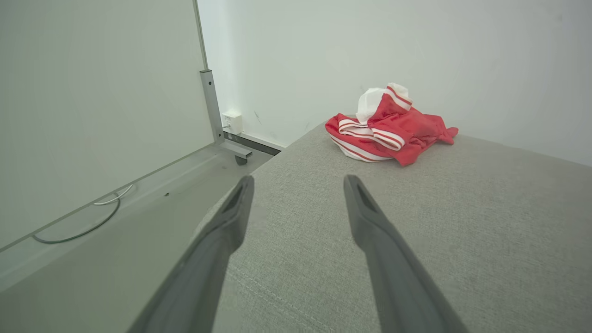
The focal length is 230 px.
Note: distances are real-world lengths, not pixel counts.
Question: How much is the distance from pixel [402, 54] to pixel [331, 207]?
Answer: 55.0 centimetres

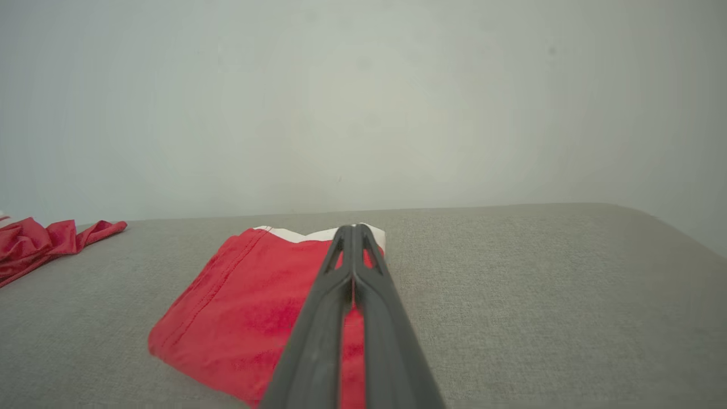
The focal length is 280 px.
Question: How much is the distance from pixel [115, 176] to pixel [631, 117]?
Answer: 106.2 centimetres

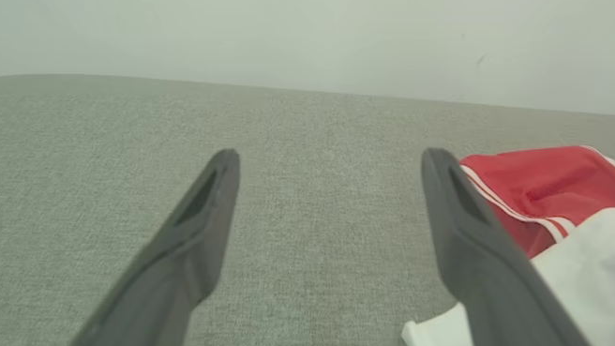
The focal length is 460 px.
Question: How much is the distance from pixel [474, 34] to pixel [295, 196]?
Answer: 43.1 centimetres

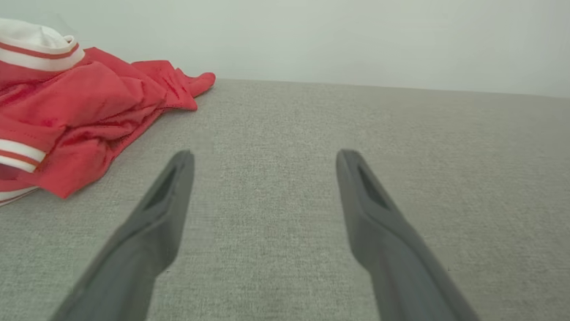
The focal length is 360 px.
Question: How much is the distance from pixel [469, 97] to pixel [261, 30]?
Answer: 32.2 centimetres

